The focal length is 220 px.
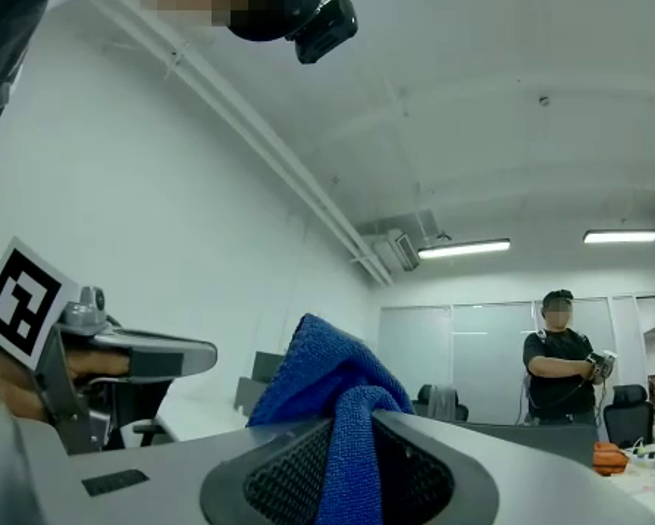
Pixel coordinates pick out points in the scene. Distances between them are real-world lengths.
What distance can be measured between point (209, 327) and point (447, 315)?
2997mm

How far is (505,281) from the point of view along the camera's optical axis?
258.0 cm

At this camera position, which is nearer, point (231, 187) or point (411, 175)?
point (231, 187)

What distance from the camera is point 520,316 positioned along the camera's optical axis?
2.247 meters

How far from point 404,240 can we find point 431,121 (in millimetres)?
1569

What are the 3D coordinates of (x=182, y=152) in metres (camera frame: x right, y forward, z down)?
(-1.156, 1.608, -0.914)

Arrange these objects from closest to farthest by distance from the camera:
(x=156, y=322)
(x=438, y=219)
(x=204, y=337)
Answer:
1. (x=156, y=322)
2. (x=204, y=337)
3. (x=438, y=219)

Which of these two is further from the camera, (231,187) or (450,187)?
(450,187)

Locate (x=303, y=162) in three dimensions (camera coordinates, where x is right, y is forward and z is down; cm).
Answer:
(-31.0, 272.8, -124.3)

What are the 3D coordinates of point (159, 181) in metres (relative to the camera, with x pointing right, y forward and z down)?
(-1.224, 1.444, -0.628)

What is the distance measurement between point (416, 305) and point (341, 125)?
104.27 inches

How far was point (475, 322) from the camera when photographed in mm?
2594

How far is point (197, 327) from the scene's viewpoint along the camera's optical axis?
150.4cm

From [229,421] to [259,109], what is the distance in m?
2.741

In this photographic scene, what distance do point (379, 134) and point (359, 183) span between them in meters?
0.763

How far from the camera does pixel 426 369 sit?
105.67 inches

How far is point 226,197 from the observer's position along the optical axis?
190.7cm

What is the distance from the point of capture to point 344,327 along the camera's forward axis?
3.032 m

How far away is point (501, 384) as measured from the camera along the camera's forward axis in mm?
2003

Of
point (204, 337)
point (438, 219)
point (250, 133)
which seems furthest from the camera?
point (438, 219)

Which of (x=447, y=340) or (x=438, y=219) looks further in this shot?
(x=438, y=219)

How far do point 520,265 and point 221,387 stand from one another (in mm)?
3921

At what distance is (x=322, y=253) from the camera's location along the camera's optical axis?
2891 mm
